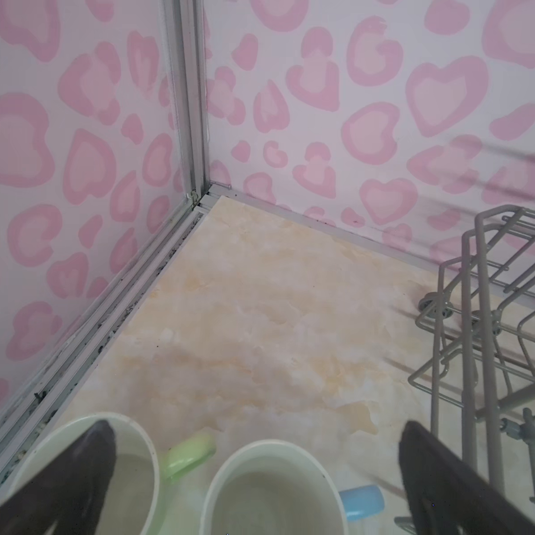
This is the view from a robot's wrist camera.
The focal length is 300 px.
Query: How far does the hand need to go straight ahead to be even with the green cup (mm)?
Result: 78
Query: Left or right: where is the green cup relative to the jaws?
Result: left
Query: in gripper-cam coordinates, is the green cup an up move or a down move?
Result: down
